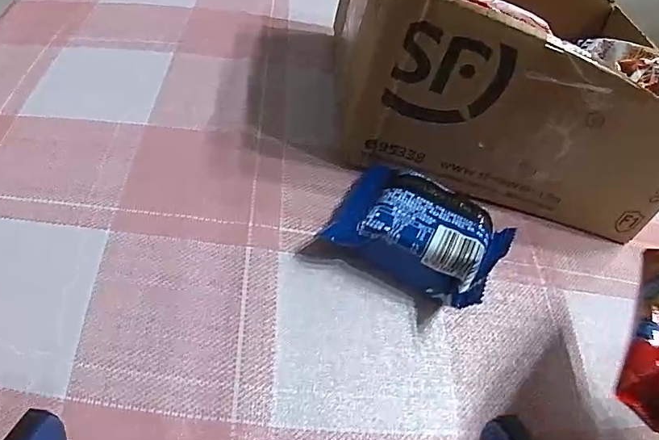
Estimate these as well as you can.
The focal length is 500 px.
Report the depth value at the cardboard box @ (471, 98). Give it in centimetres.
approx. 23.7 cm
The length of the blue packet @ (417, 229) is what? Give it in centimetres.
approx. 8.4 cm
